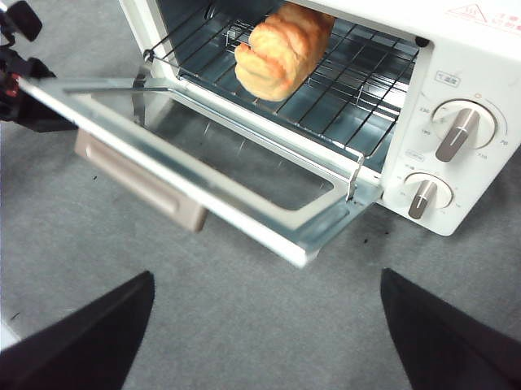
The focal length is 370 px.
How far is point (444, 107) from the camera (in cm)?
22.3
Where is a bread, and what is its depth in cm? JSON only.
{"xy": [281, 49], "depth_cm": 31.1}
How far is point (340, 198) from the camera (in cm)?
32.5
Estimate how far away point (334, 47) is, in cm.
43.4
